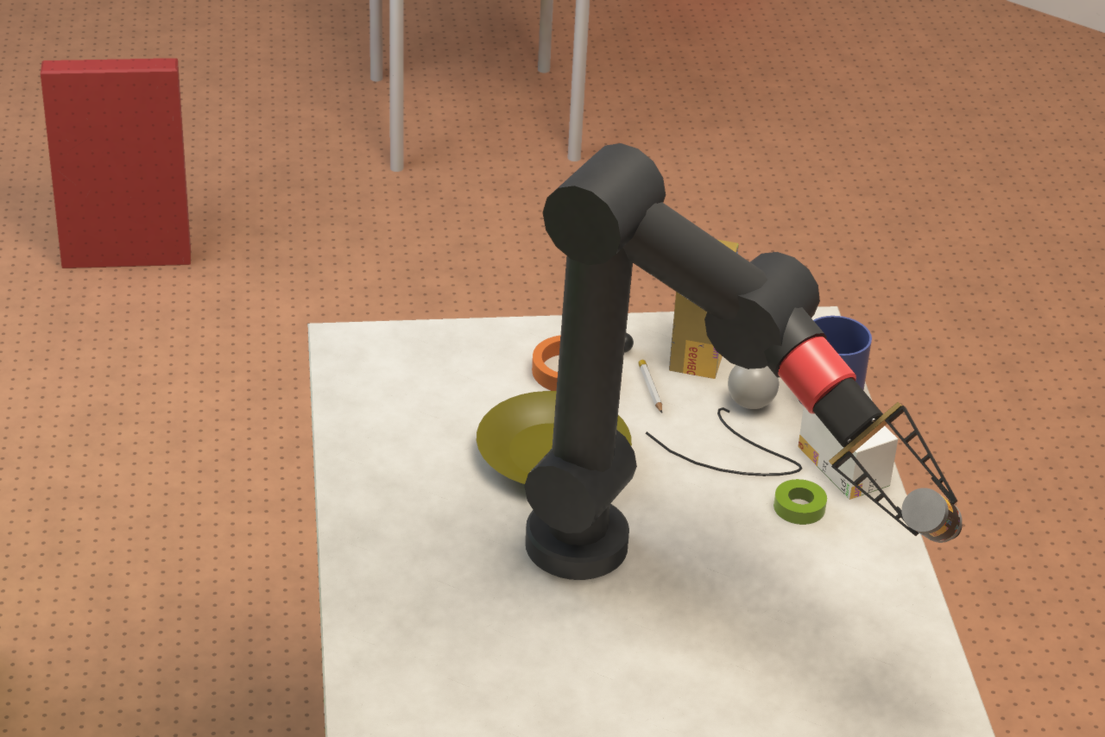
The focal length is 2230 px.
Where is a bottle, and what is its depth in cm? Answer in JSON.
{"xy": [931, 515], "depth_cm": 231.9}
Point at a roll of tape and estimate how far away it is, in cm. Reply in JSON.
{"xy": [800, 510], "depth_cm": 273.1}
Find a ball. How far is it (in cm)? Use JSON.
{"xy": [753, 387], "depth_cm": 287.5}
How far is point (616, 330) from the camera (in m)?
2.457
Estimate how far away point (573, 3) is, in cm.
530.8
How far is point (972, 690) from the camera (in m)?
2.522
